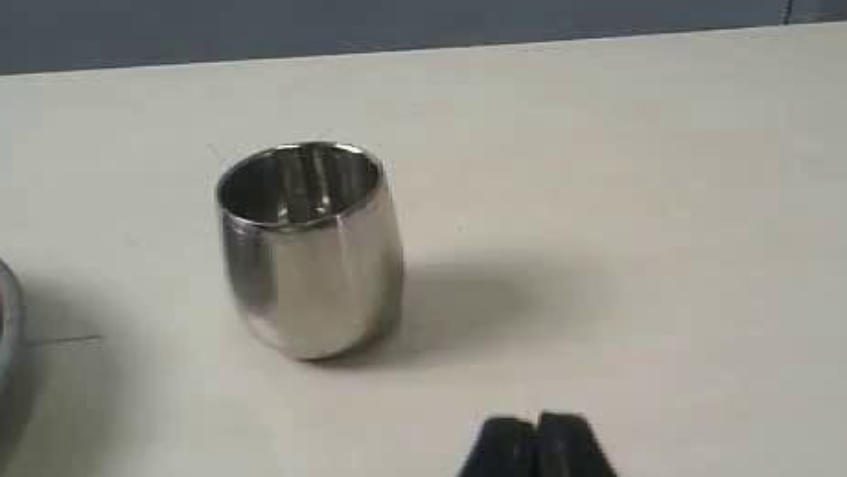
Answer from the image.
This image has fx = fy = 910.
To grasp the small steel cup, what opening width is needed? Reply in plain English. From the image, the width of the small steel cup is estimated at 2.7 inches.
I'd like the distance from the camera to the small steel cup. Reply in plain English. The range from the camera to the small steel cup is 14.4 inches.
